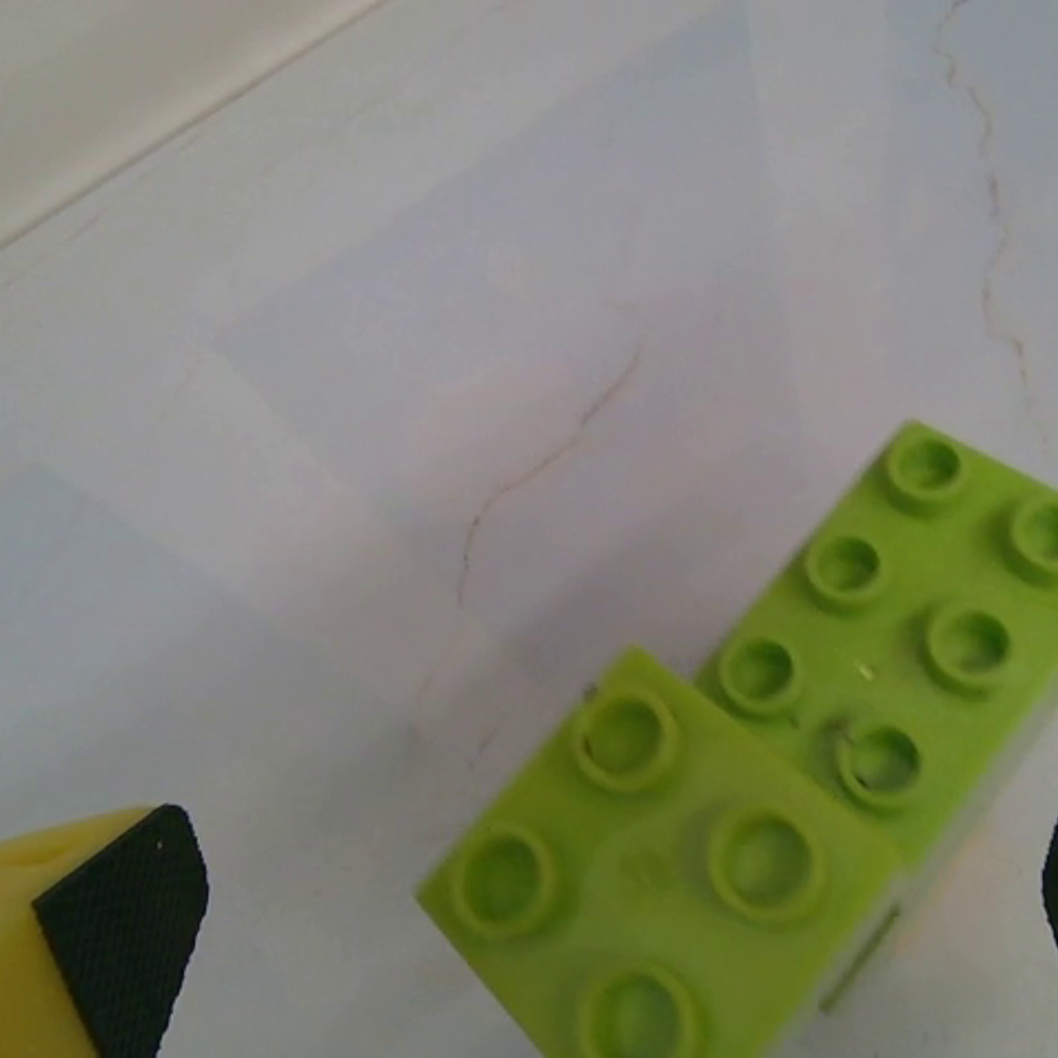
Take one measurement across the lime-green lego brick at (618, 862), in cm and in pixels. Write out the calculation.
Physical span ~ 3.2 cm
Opposite edges: (519, 776), (793, 1014)
Apparent span = sqrt((793 - 519)**2 + (1014 - 776)**2) = 363 px
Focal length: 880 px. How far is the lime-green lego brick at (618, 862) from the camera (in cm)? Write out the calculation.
Distance from the camera = focal length * physical span / apparent span = 880 * 3.2 / 363 = 7.8 cm
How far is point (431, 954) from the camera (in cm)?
19.5
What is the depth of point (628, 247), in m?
0.29
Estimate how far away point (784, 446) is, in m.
0.24
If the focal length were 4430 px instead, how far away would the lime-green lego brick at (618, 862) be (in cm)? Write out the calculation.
Distance from the camera = focal length * physical span / apparent span = 4430 * 3.2 / 363 = 39.1 cm
